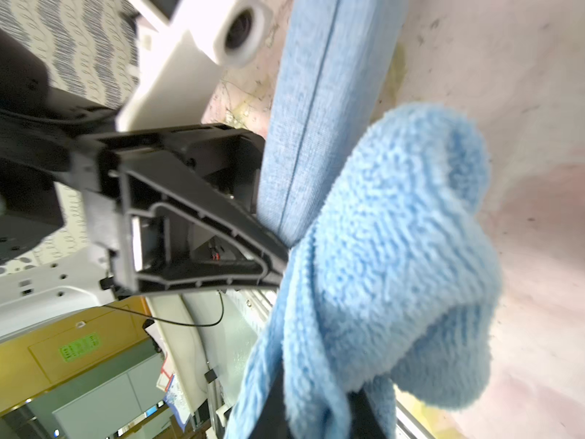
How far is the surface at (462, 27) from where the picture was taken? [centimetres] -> 10.4 cm.
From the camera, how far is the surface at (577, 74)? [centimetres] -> 8.1 cm.
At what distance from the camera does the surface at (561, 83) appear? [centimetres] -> 8.5 cm.
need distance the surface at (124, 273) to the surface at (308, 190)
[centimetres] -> 9.3 cm.
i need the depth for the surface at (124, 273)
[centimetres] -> 11.9 cm.
